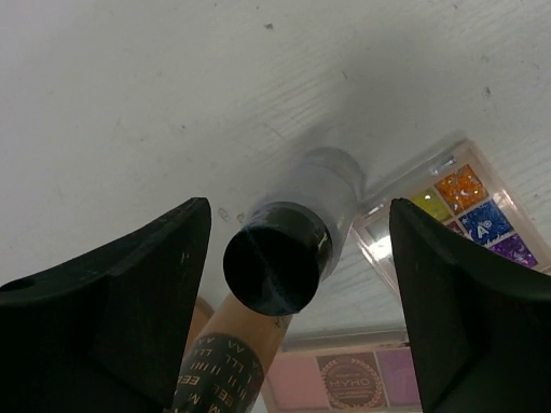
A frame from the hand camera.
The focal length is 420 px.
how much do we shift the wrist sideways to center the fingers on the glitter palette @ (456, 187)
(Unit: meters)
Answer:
Looks like 0.069m right.
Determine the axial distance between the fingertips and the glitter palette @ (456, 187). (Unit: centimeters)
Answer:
Approx. 2.8cm.
